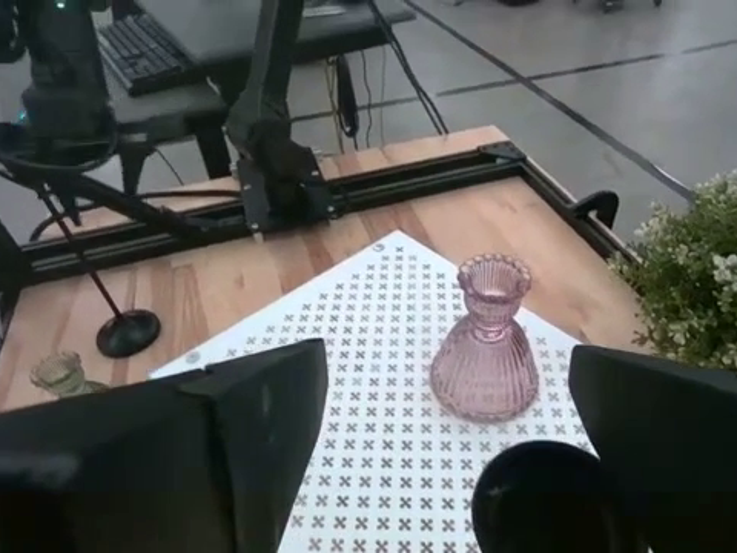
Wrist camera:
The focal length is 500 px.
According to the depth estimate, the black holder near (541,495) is 9.9 centimetres from the camera.
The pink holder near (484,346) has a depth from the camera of 27.8 centimetres.
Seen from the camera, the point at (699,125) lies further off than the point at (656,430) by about 275.6 centimetres.
